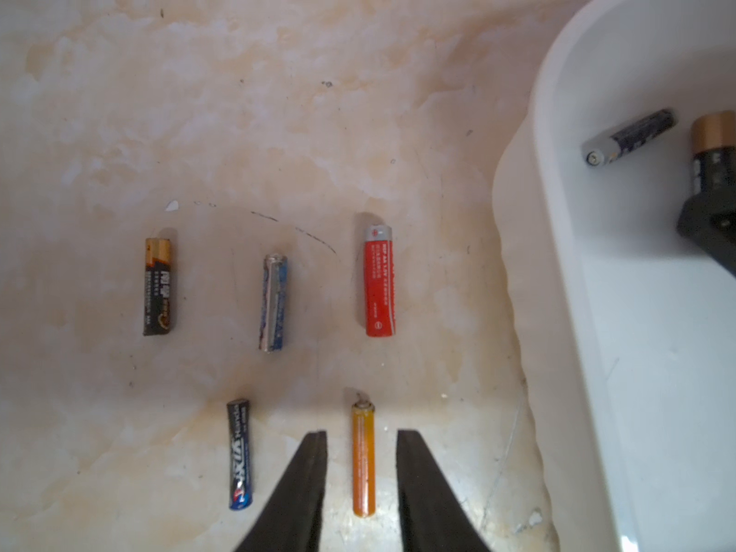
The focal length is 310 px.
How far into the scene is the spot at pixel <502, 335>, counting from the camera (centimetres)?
15.1 cm
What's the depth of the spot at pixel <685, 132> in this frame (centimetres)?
15.8 cm
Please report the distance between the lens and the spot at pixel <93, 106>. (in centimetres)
15.8 cm
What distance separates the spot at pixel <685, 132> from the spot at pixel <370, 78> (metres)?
0.158 m
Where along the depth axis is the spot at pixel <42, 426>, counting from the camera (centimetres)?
14.3 cm
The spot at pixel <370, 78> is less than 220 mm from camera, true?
yes
